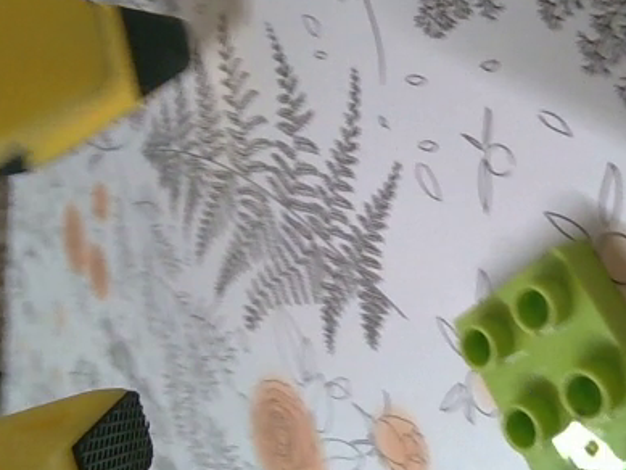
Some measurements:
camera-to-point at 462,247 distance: 0.14 m
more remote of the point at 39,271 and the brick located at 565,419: the point at 39,271
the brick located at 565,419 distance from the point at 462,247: 0.04 m
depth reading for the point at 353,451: 0.18 m
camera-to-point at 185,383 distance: 0.27 m
